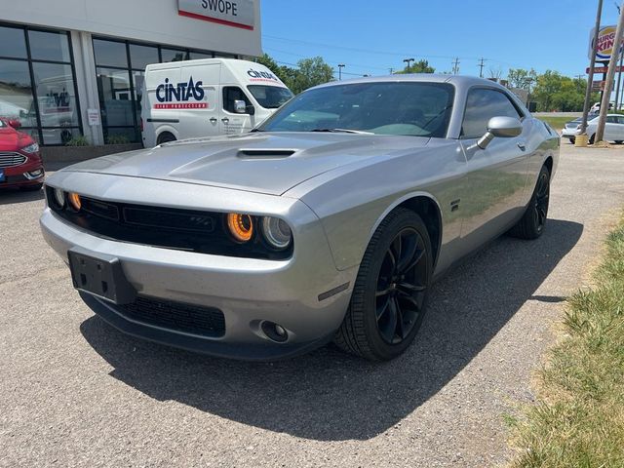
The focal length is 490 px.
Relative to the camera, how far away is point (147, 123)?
12.8 m

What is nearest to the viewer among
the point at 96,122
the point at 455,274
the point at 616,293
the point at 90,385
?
the point at 90,385

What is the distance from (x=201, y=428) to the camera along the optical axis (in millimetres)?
1956

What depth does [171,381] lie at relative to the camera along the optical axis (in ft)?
7.45

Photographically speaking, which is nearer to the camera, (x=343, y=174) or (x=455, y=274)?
(x=343, y=174)

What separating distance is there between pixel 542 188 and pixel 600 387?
9.97 ft

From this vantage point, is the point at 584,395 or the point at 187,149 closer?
the point at 584,395

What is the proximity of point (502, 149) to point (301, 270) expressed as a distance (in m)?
2.31

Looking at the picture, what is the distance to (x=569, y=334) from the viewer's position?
268 centimetres

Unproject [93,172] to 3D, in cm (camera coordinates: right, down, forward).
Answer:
(-108, -31, 240)

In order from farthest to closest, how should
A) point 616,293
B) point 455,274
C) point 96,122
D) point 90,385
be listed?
point 96,122 > point 455,274 > point 616,293 > point 90,385

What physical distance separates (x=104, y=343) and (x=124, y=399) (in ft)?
1.98

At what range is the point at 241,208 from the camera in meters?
1.81

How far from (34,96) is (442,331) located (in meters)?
14.2

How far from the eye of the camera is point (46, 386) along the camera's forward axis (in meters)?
2.26

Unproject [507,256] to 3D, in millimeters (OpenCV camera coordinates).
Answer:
(1686, 198, 4199)

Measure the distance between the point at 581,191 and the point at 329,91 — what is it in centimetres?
588

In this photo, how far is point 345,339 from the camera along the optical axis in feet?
7.39

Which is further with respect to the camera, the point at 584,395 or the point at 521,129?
the point at 521,129

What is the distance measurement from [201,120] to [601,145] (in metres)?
15.1

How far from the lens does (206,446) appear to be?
185cm

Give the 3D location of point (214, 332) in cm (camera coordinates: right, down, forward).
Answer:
(-41, 42, 206)

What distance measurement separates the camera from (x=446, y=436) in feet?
6.21
